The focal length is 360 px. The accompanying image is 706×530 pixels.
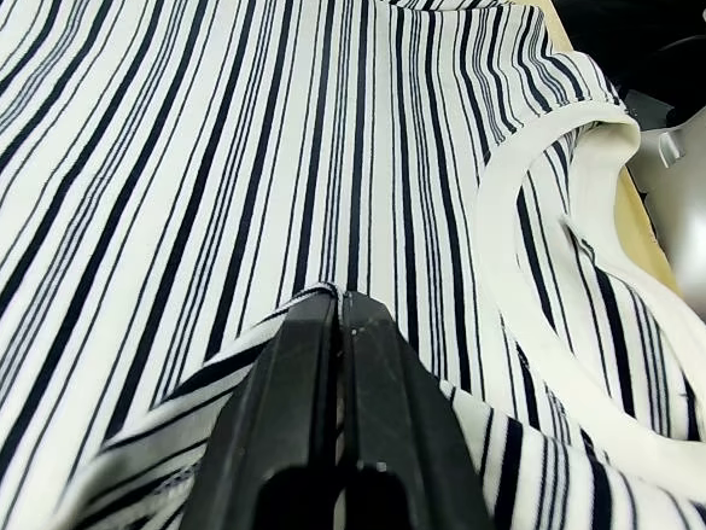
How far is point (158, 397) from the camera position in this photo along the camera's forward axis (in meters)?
0.084

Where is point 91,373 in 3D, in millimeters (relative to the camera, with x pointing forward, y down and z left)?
(94, 28, 68)

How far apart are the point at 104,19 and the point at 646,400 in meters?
0.253

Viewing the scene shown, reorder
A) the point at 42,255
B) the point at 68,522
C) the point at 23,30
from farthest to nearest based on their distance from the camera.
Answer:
the point at 23,30 → the point at 42,255 → the point at 68,522

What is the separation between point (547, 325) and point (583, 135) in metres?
0.113

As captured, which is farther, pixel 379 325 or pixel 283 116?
pixel 283 116

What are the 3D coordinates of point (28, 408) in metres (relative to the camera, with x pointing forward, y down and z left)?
(0.080, 0.033, 0.074)

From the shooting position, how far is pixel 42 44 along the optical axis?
0.481 feet

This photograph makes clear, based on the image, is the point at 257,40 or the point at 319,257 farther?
the point at 257,40

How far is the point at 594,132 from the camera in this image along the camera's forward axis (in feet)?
0.606

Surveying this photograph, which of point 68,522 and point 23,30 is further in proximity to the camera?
point 23,30

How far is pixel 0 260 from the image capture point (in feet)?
0.330

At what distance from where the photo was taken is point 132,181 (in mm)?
124

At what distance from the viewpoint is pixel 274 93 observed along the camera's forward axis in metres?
0.162

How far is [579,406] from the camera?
11.0 centimetres

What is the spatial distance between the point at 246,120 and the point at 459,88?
0.109 meters

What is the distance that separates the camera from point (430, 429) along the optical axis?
5.7cm

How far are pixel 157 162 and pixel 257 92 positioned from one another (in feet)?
0.182

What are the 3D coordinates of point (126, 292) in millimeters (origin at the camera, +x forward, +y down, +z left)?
(105, 8, 65)

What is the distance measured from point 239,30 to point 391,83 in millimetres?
76

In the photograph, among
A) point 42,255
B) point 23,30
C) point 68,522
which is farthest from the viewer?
point 23,30

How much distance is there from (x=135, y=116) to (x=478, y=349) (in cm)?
14.9

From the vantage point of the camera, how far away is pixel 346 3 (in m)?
0.206
